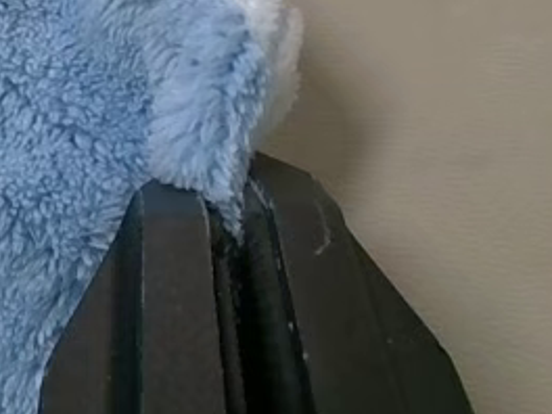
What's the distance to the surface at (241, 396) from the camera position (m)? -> About 0.070 m
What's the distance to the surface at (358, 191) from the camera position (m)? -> About 0.105 m
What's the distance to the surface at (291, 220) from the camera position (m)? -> About 0.076 m
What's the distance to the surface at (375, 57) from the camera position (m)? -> About 0.111 m
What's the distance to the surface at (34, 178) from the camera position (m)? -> About 0.093 m
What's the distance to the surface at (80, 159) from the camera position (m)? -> About 0.093 m
